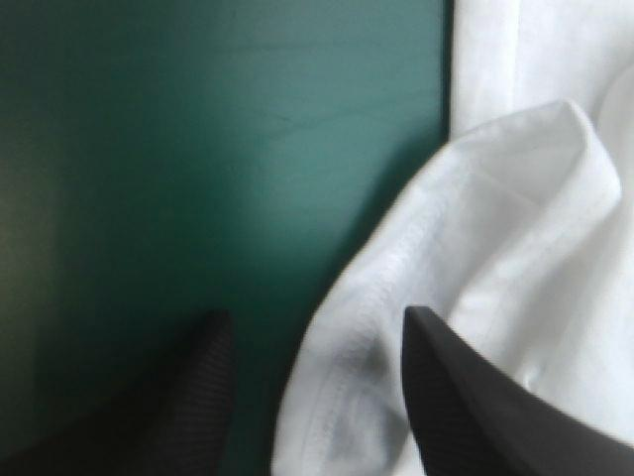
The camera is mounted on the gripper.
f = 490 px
Prompt: i need the depth for the point at (69, 447)
(in millimetres) A rough figure will do.
Response: 65 millimeters

Prompt: what depth is the point at (384, 237) at
(in millimetres) A rough figure will do.
Response: 129 millimeters

Prompt: The point at (130, 222) is how far from the camera? (in millimetres) A rough figure will do.
Response: 120 millimeters

Prompt: How far is it from the point at (549, 357) over to the point at (376, 411)? (in millimetres) A rough figure will do.
Response: 52 millimeters

Prompt: Looking at this photo, what's the depth of the point at (549, 357)? (in millimetres) A rough figure will do.
Response: 140 millimeters

